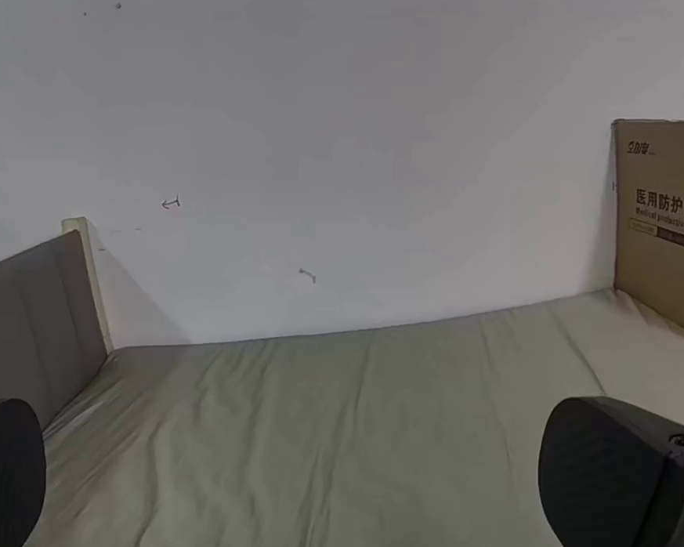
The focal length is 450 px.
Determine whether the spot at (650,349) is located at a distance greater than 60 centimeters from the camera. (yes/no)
Yes.

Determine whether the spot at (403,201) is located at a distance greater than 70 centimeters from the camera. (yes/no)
Yes.

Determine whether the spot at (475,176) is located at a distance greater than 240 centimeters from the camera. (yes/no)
No.

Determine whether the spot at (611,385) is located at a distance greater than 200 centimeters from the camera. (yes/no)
No.

